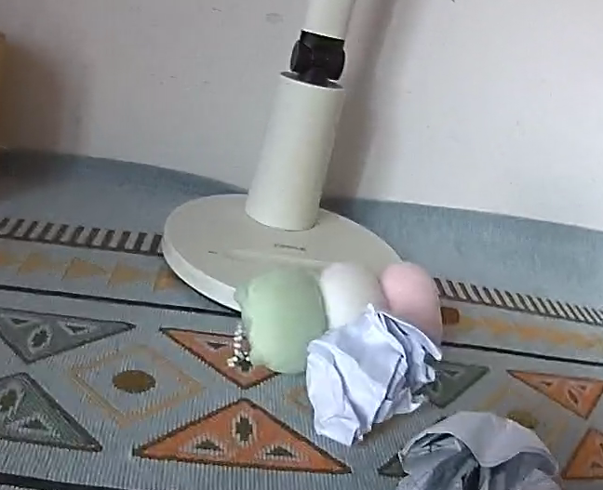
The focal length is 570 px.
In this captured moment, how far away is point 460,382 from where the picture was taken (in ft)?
0.97

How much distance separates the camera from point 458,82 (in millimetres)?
436

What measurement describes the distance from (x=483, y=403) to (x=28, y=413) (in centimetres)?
22.2

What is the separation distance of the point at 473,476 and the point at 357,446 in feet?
0.25

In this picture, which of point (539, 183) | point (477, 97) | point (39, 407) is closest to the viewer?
point (39, 407)

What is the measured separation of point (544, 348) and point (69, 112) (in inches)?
15.21

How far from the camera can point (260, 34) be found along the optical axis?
1.328 ft

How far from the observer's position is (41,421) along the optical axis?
0.20 metres

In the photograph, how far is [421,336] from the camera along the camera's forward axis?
9.32 inches

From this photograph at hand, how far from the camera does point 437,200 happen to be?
47.8cm

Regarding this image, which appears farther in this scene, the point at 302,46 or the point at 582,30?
the point at 582,30

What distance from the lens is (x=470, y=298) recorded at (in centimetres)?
39.4

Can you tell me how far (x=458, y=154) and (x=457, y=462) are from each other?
0.34 m

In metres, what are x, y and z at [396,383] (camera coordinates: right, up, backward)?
(0.040, -0.057, -0.229)

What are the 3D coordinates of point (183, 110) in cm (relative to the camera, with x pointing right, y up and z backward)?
(-8.8, 10.5, -42.3)

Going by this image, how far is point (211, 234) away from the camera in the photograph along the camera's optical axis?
13.85 inches

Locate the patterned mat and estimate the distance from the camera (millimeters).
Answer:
(5, 459), 177 millimeters

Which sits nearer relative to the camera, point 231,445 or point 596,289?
point 231,445
